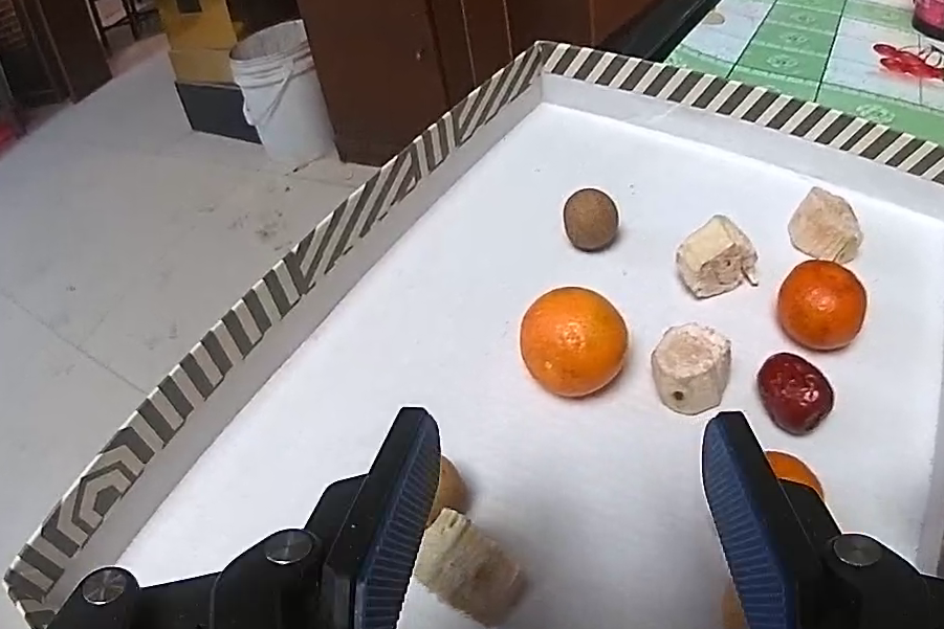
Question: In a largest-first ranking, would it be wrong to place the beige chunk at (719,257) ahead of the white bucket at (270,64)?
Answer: yes

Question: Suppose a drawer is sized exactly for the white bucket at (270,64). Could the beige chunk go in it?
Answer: yes

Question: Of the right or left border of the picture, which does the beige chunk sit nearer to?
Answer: right

